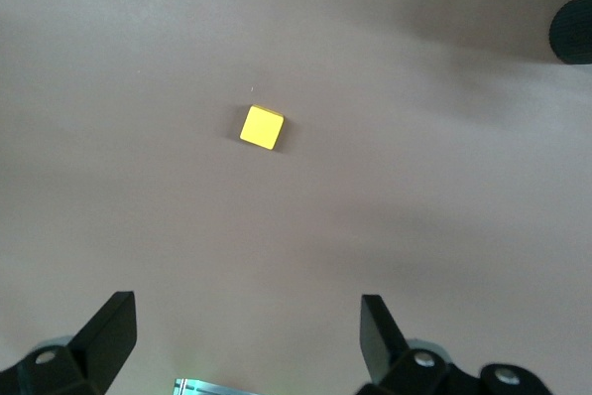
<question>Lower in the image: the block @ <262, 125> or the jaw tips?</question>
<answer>the jaw tips</answer>
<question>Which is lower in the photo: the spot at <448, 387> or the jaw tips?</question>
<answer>the spot at <448, 387></answer>
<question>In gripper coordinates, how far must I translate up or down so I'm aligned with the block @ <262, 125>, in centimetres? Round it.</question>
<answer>up by 7 centimeters</answer>
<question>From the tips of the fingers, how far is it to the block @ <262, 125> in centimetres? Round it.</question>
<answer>approximately 39 centimeters</answer>
